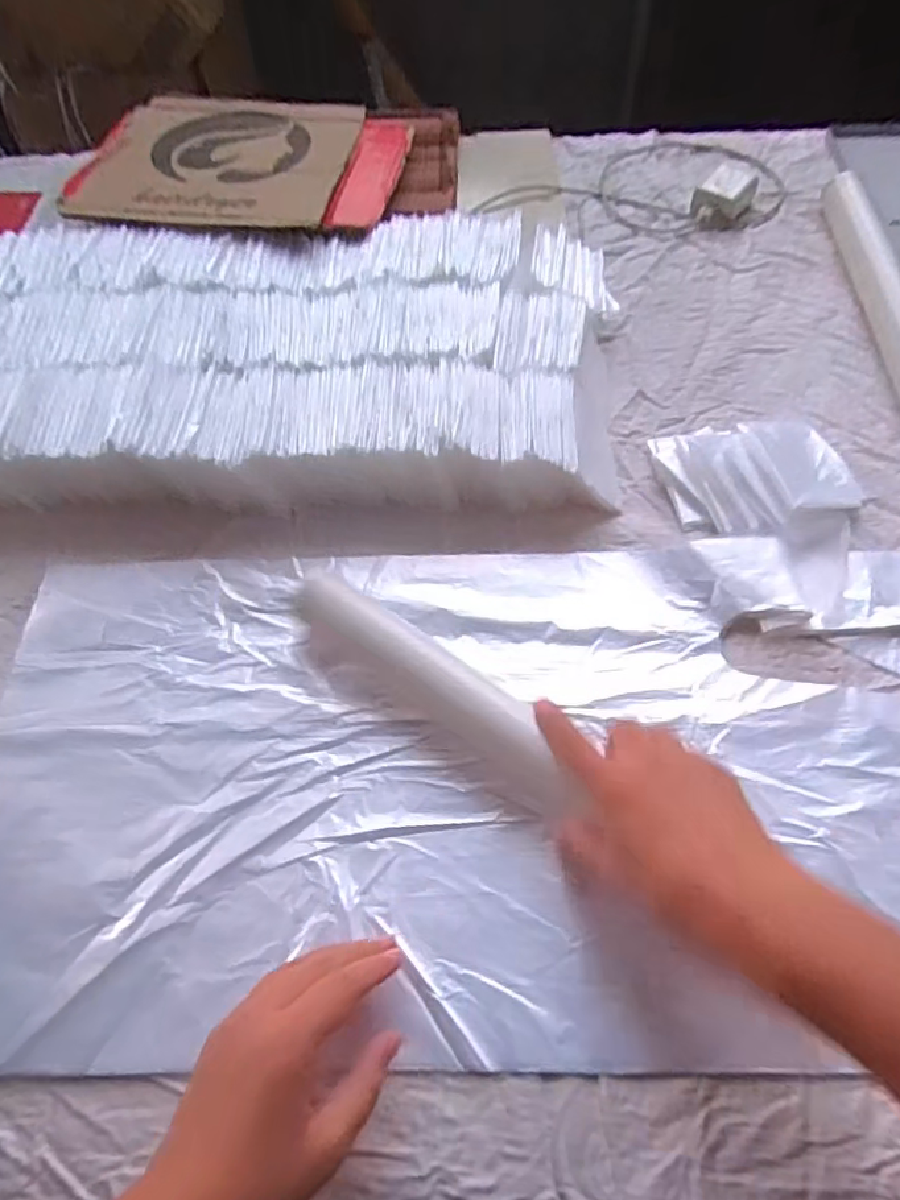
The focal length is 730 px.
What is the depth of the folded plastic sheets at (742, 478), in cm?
53.7
